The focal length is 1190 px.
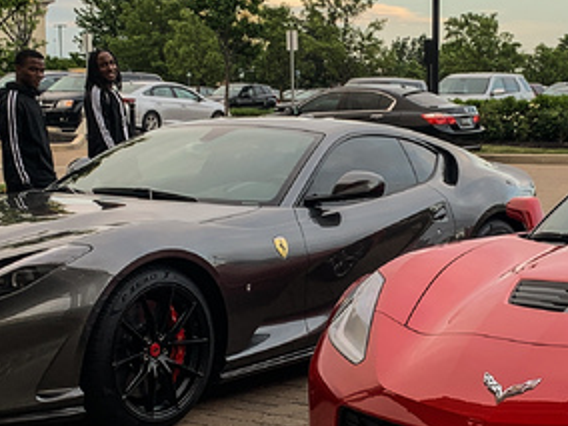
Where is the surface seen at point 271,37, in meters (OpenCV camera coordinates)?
(-0.59, -8.54, 58.64)

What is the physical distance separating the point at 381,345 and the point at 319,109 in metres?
19.0

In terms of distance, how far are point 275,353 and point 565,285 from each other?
7.64 feet

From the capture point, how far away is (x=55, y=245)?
5225 millimetres

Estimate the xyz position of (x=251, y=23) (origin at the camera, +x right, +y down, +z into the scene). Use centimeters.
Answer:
(-119, -704, 4489)

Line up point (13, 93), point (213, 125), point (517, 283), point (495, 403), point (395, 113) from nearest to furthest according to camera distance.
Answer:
point (495, 403) < point (517, 283) < point (213, 125) < point (13, 93) < point (395, 113)

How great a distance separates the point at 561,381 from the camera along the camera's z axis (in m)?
3.33

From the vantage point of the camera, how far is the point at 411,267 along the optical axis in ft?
14.4

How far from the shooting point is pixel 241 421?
5595mm

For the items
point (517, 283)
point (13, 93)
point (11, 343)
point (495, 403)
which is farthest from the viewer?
point (13, 93)

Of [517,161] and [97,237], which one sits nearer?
[97,237]

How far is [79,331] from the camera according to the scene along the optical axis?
5.01 m

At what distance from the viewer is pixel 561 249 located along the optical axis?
437cm

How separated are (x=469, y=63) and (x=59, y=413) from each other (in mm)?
54600

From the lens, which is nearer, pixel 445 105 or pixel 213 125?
pixel 213 125

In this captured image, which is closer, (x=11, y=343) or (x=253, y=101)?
(x=11, y=343)

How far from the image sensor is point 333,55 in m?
57.2

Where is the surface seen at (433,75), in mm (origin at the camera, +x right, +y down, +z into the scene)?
(3306, -3061, 26377)

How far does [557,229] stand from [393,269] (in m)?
0.77

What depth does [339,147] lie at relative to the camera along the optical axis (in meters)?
6.68

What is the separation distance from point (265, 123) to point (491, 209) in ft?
5.23

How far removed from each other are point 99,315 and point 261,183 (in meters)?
1.54

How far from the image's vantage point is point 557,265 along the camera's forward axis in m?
4.12
